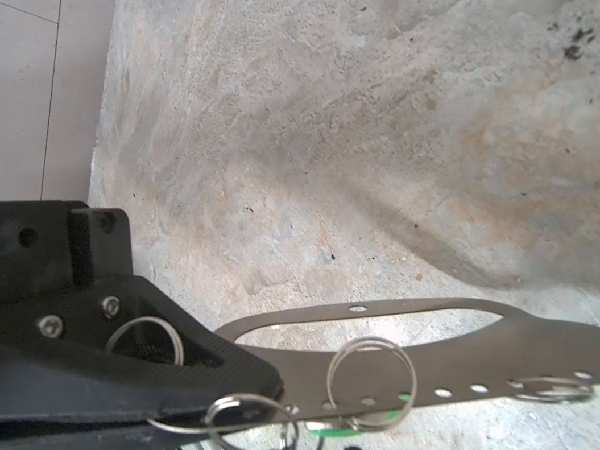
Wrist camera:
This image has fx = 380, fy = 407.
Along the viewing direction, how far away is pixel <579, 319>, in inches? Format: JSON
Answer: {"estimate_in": 5.8}
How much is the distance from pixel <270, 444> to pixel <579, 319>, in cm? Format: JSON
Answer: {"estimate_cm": 21.5}
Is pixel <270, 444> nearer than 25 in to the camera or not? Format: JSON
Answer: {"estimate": true}
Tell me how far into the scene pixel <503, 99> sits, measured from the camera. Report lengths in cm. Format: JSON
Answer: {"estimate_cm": 17.3}
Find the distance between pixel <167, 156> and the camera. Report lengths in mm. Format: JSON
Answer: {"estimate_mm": 397}
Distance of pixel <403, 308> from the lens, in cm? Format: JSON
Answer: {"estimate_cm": 19.9}
